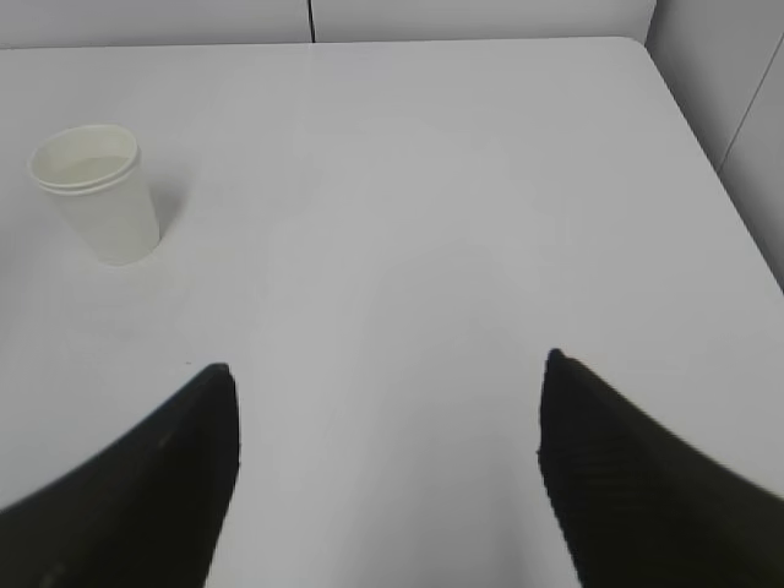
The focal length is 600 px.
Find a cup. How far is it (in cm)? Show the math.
Location: (86, 168)
Opposite edges: (66, 221), (140, 163)
Size in the image = √((140 − 66)² + (221 − 163)²) = 94 px
Physical size ≈ 6.4 cm
Distance = focal length × physical size / size in the image = 600 × 6.4 / 94 = 40.9 cm
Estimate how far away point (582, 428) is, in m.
0.099
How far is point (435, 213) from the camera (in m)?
0.500
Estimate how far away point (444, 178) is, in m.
0.530
